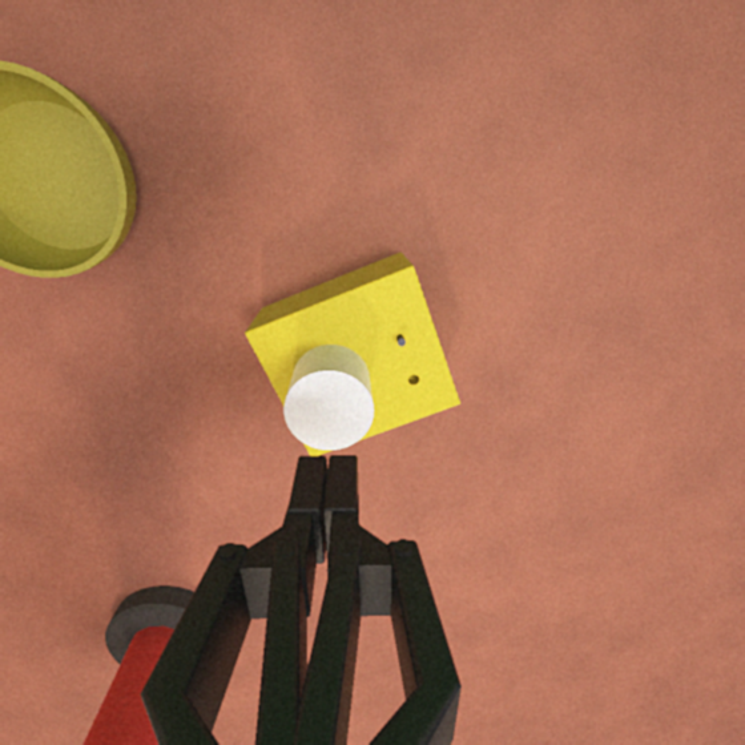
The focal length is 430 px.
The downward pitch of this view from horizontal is 67 degrees.
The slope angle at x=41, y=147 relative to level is 0 degrees.
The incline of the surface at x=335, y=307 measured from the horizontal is 0 degrees.
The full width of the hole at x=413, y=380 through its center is 0.6 cm.
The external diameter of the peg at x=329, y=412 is 4.2 cm.
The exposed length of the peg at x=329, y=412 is 3.6 cm.
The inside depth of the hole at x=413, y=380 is 0.8 cm.
